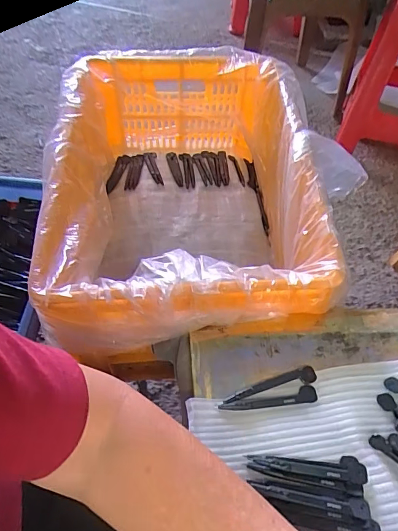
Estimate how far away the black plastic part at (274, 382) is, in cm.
42.0
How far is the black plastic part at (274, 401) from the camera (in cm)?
40.8
